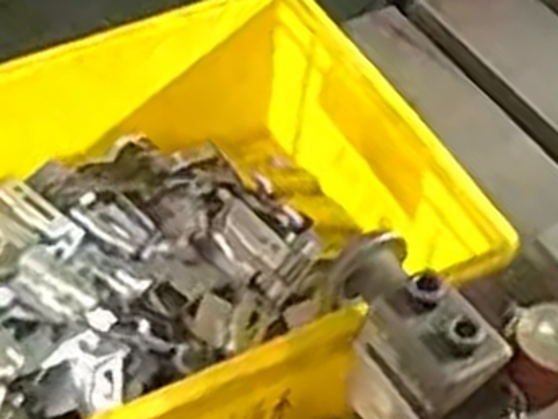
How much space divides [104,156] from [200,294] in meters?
0.119

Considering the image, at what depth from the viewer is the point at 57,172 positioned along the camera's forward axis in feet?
2.501

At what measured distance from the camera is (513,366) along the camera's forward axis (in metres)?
0.566

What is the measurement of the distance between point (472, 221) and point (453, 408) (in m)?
0.156

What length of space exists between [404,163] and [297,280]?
10.0 cm

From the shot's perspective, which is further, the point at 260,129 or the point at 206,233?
the point at 260,129

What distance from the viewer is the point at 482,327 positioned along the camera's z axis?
53.8cm

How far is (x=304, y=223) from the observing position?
0.747 metres

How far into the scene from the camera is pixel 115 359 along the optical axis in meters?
0.677

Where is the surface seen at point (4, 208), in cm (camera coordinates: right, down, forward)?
(-17.3, 0.0, 73.4)

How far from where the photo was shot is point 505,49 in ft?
3.208

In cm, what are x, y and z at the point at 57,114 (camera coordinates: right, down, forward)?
(-14.0, -6.0, 74.4)

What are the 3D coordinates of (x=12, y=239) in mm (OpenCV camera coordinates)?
(-163, 18, 714)

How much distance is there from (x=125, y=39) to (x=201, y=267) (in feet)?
0.495

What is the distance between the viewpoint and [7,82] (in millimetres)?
715

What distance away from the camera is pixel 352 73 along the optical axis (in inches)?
28.88

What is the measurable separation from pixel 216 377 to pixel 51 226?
21.4 cm

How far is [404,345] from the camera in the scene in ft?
1.822

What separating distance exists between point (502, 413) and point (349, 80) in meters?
0.255
